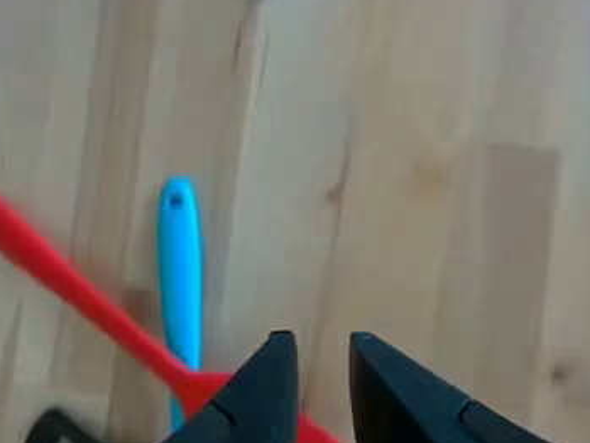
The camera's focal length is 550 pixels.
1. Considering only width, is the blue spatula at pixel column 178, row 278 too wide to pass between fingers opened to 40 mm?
no
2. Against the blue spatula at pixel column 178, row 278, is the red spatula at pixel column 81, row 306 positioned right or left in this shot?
left
